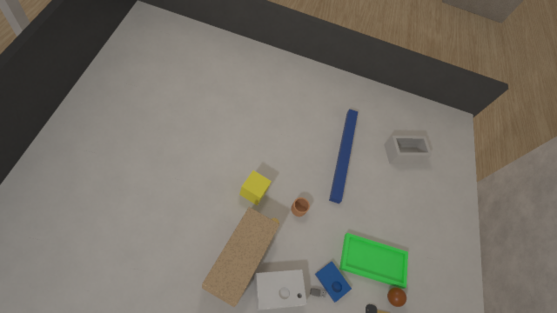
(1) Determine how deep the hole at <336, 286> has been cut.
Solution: 1 cm
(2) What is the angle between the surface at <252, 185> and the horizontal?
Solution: 0 deg
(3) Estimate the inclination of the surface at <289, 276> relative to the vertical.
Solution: 90 deg
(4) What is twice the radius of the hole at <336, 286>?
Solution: 2 cm
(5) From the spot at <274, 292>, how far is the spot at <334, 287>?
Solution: 14 cm
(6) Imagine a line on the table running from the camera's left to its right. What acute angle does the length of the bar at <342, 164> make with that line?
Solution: 75 deg
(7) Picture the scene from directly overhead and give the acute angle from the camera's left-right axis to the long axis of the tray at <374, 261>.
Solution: 14 deg
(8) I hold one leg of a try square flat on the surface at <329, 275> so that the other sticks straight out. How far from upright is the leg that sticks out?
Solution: 0 deg
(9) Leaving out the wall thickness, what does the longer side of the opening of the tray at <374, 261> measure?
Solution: 14 cm
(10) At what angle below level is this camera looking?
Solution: 60 deg
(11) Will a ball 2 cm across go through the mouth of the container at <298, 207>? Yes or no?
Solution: yes
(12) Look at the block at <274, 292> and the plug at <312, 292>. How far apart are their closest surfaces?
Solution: 2 cm
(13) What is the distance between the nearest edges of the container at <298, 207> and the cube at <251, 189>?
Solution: 7 cm
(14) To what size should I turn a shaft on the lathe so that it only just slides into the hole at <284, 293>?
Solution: 2 cm
